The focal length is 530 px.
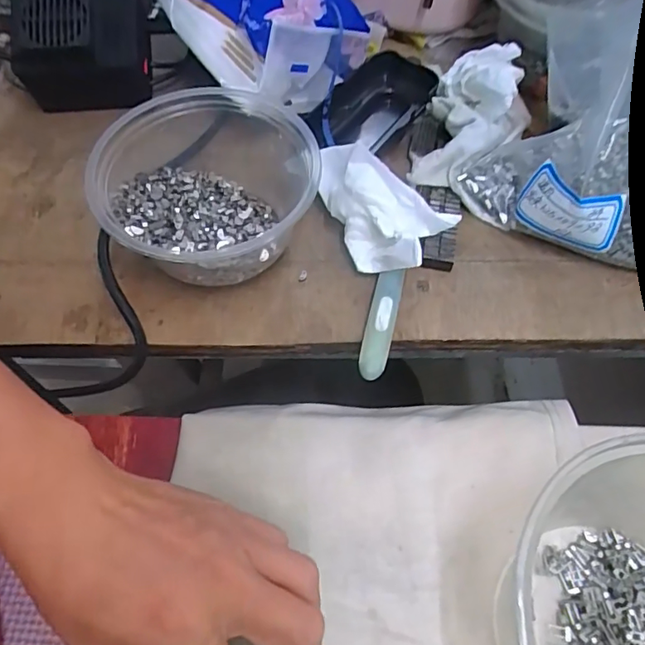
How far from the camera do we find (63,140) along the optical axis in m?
0.353

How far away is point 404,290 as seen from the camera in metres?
0.293

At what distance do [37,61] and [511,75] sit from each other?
0.910 ft

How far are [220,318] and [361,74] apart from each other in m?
0.191

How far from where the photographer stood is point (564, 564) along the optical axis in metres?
0.257

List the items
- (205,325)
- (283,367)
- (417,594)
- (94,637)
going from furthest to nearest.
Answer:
(283,367) > (205,325) > (417,594) > (94,637)

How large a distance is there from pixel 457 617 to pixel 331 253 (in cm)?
19.7

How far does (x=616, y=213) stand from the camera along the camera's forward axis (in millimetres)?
271

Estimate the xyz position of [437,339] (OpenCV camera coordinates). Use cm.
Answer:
(6.2, 0.9, 28.3)

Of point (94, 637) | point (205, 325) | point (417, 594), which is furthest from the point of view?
point (205, 325)

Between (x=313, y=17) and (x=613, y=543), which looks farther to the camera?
(x=313, y=17)

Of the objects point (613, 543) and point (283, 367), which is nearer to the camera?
point (613, 543)

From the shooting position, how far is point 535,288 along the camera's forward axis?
0.294 meters

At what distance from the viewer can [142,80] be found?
1.145 feet

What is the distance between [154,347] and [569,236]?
232 mm

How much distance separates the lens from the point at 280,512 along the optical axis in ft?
0.859

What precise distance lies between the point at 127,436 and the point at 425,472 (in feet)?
0.540

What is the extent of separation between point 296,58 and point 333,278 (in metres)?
0.128

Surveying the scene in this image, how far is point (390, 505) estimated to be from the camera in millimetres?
264

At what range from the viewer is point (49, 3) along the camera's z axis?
30.8 cm

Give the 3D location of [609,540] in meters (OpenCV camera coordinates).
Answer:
(0.143, 0.109, 0.263)

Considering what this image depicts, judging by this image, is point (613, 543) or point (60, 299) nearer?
point (613, 543)

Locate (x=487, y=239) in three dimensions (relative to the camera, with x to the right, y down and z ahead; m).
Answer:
(0.099, -0.050, 0.315)
